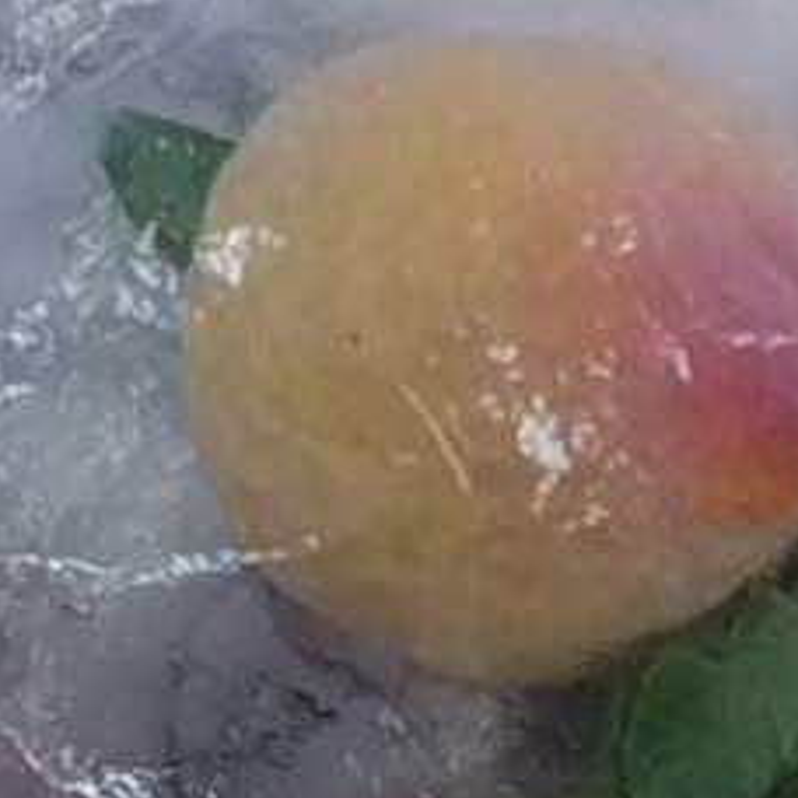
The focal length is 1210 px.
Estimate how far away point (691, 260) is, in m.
0.103
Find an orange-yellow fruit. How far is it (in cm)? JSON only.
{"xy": [540, 337], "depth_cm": 10.5}
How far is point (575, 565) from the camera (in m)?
0.108
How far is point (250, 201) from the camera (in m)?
0.122
